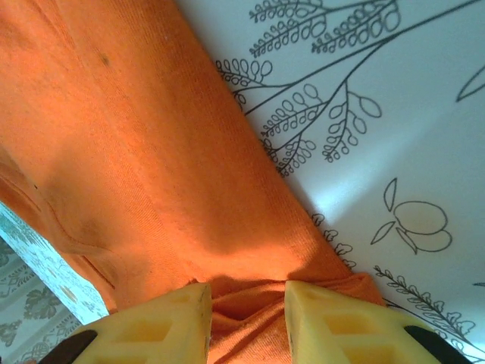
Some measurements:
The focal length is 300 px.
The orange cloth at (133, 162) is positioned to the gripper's left.
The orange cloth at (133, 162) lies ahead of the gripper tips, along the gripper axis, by 0.020m.
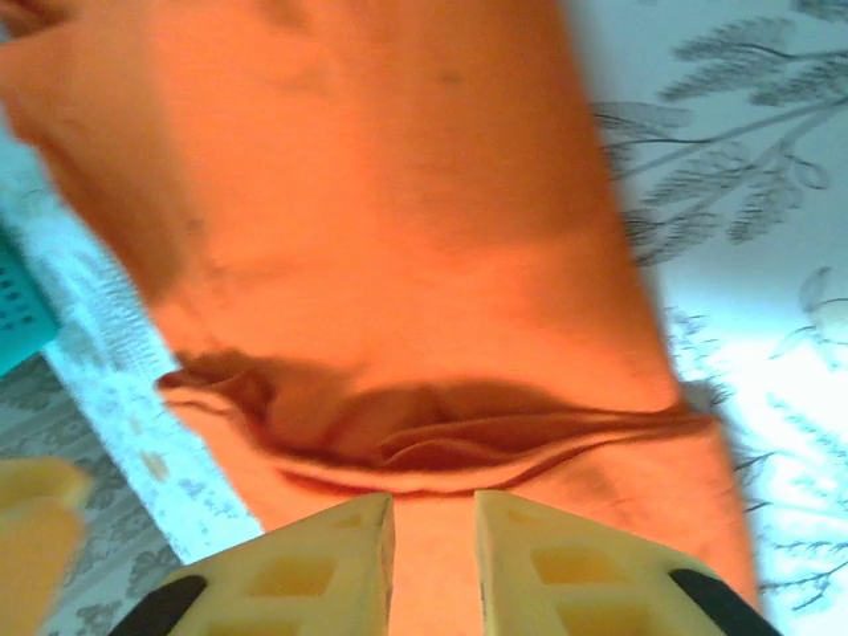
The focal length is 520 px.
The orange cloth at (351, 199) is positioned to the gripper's left.
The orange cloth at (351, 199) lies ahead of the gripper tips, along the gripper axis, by 0.067m.
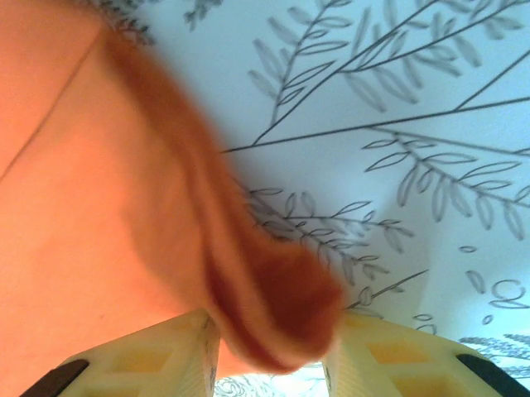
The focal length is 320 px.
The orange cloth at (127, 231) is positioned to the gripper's left.
